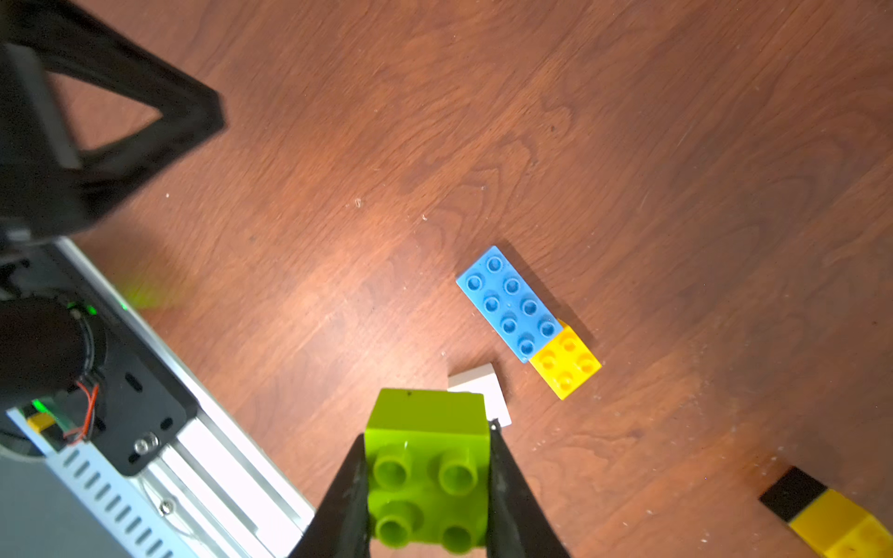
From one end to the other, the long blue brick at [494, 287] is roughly 63 mm.
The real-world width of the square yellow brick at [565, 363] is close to 31 mm.
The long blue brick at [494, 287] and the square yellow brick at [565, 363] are 61 mm apart.
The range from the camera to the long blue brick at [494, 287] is 188 mm.
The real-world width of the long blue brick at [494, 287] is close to 31 mm.
